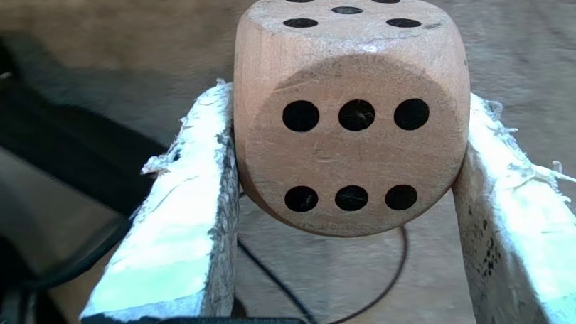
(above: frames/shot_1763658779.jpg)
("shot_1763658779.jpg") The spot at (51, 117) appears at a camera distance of thirty-seven centimetres.
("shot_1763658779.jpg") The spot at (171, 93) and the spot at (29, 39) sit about seventeen centimetres from each other.
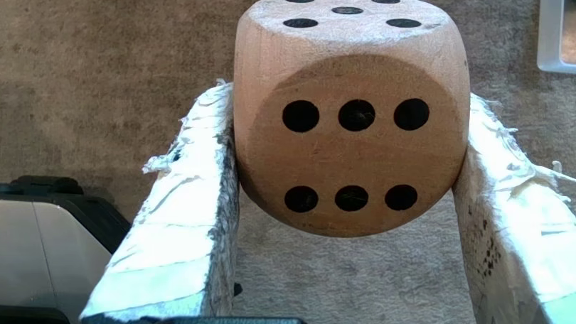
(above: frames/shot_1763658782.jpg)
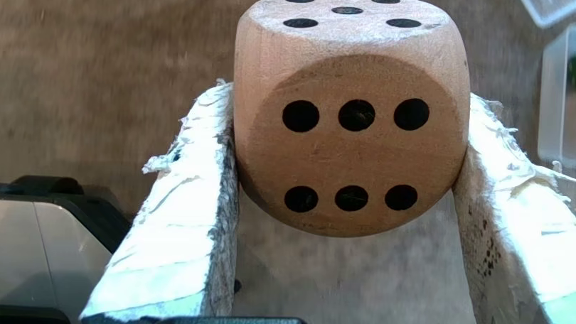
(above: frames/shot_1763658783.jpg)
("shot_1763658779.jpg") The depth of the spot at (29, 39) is fifty-three centimetres.
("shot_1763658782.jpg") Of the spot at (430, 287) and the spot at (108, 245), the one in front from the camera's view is the spot at (108, 245).
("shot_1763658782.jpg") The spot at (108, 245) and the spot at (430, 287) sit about forty-four centimetres from each other.
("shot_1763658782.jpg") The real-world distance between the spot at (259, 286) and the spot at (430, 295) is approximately twenty-four centimetres.
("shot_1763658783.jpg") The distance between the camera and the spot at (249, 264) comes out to sixty-six centimetres.
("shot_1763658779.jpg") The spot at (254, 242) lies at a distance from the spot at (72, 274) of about thirty-six centimetres.
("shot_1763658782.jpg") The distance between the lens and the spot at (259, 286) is sixty-six centimetres.
